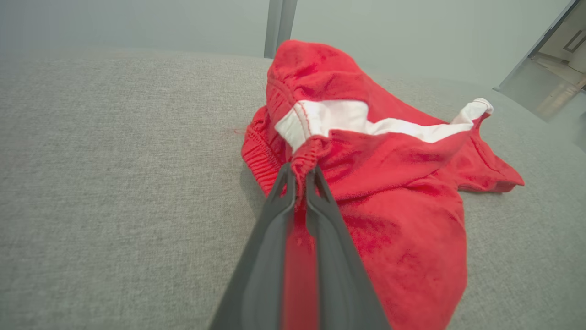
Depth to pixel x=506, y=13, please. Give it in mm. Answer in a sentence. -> Pixel x=506, y=13 has a depth from the camera of 668 mm.
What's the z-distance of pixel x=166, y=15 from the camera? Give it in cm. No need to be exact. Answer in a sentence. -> From the lens, pixel x=166, y=15 is about 45 cm away.
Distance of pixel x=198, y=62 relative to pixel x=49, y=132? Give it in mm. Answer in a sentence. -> Pixel x=49, y=132 and pixel x=198, y=62 sit about 155 mm from each other.
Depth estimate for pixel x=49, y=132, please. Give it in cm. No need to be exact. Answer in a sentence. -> The camera is separated from pixel x=49, y=132 by 15 cm.
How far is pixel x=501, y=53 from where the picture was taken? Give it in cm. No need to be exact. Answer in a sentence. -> In camera coordinates, pixel x=501, y=53 has a depth of 78 cm.
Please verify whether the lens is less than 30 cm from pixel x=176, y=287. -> Yes
